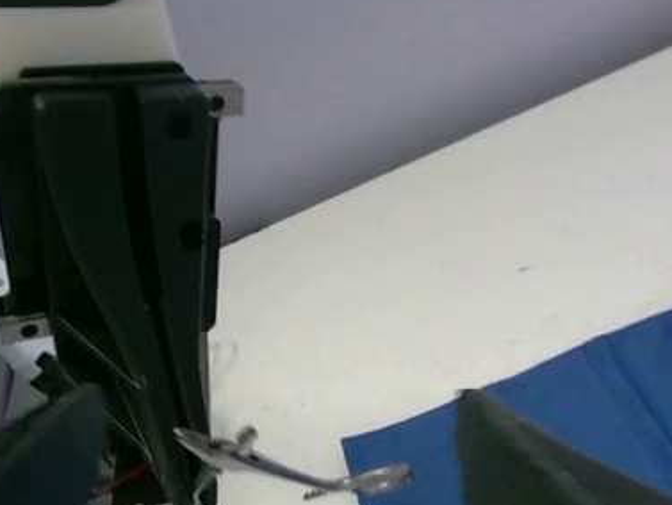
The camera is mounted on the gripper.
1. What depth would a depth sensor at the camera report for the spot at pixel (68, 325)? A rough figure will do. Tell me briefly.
Close to 227 mm.
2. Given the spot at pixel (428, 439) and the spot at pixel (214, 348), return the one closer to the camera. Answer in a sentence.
The spot at pixel (428, 439) is closer.
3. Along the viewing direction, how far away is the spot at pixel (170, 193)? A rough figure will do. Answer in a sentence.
It's roughly 206 mm from the lens.
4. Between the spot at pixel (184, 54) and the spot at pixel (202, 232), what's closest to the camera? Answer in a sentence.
Pretty sure it's the spot at pixel (202, 232).
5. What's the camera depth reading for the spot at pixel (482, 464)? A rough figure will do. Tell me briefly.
Close to 122 mm.
